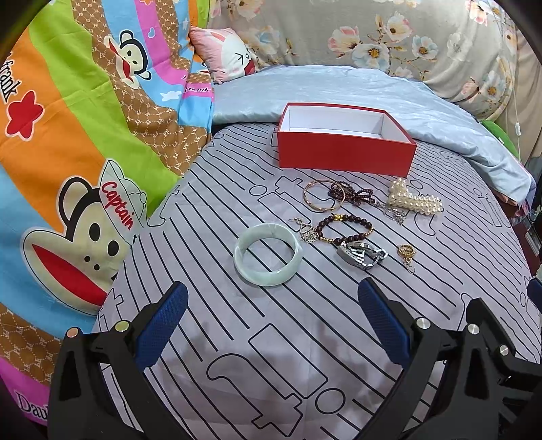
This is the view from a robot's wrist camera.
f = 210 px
Could you check if the surface at (164,93) is closer to the camera than 100 cm?

yes

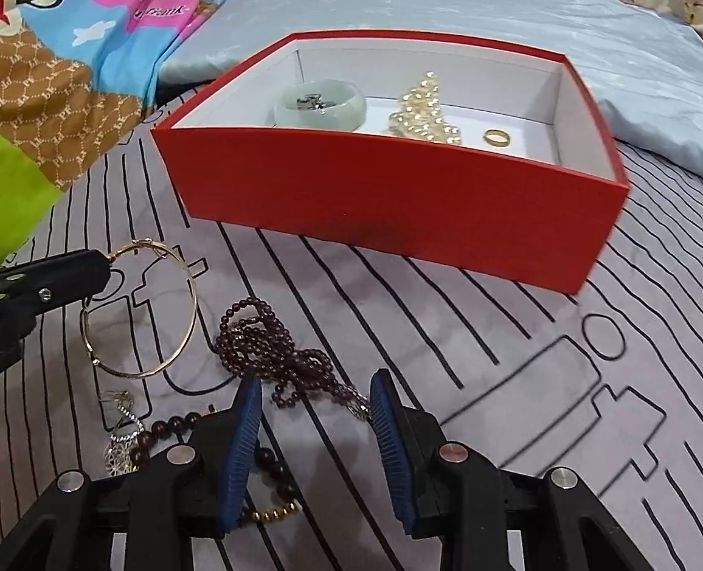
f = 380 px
Could you check if the surface at (335,38) is closer to the camera than 20 cm?

no

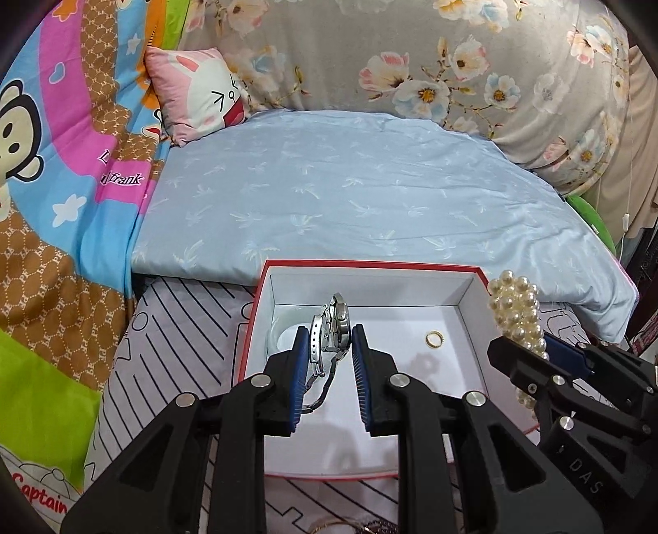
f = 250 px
Could you check if the surface at (202,223) is closer to the camera than 70 cm?

yes

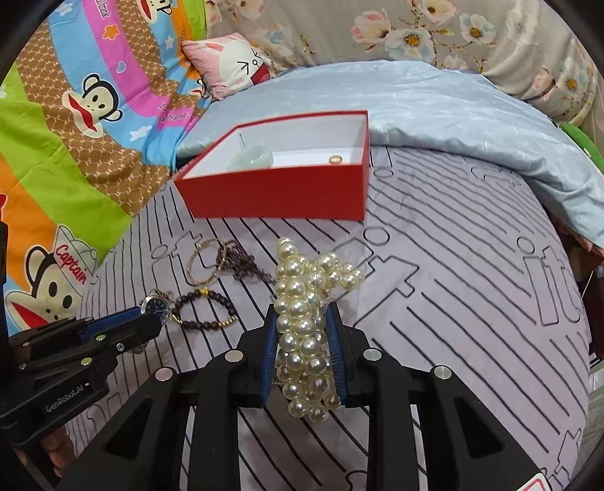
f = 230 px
Could you check if the surface at (162,221) is closer to the camera than 13 cm?

no

